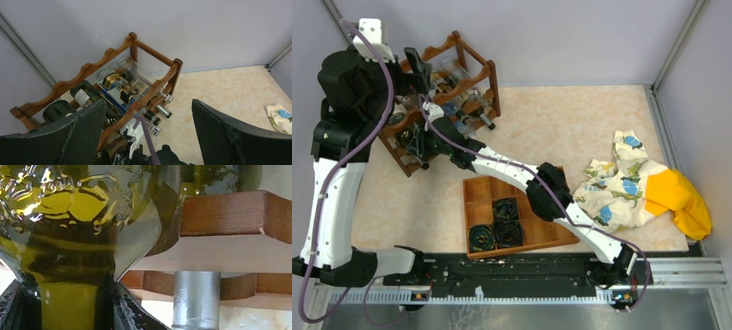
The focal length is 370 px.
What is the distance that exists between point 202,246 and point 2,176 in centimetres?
6.9

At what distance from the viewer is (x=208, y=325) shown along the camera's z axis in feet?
0.740

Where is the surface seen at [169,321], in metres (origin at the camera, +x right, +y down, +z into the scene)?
(0.016, 0.054, 0.280)

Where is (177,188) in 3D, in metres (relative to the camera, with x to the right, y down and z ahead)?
(0.009, -0.018, 0.117)

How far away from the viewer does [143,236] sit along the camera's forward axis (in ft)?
0.361

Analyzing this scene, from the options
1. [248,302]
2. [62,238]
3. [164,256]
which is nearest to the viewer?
[62,238]

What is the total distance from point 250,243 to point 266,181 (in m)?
0.169

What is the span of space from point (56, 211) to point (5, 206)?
0.014 m

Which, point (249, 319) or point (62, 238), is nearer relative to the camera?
point (62, 238)

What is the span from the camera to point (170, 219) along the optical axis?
117 millimetres

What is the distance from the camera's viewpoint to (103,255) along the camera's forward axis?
4.09 inches

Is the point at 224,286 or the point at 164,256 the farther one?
the point at 224,286

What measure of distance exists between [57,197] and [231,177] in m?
0.160

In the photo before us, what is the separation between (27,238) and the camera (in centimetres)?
9.7

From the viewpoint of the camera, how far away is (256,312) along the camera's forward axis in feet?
0.838

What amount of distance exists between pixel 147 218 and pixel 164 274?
15.4 cm

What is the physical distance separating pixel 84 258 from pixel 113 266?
11 millimetres

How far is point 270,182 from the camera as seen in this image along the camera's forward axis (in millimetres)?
275

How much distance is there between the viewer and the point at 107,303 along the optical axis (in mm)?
114

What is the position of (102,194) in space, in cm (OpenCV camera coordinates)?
(-1.2, -1.4, 9.5)

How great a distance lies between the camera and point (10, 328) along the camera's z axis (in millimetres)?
92

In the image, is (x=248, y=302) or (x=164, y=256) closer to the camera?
(x=164, y=256)

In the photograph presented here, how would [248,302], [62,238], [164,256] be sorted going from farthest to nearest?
[248,302], [164,256], [62,238]
